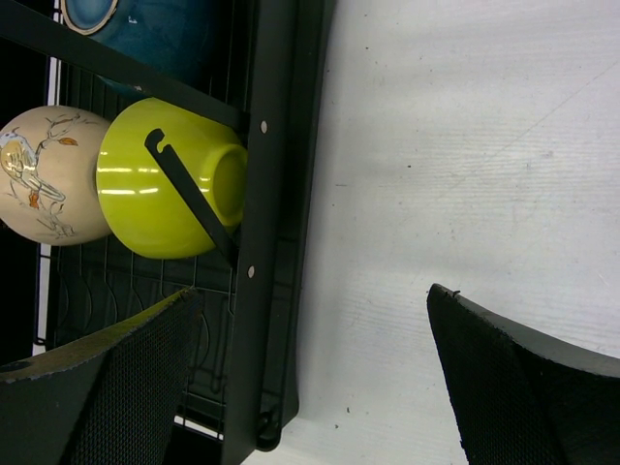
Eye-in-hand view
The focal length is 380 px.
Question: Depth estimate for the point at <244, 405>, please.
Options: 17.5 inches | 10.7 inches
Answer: 10.7 inches

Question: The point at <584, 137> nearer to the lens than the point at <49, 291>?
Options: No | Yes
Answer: Yes

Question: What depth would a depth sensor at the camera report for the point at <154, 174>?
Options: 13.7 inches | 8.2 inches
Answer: 8.2 inches

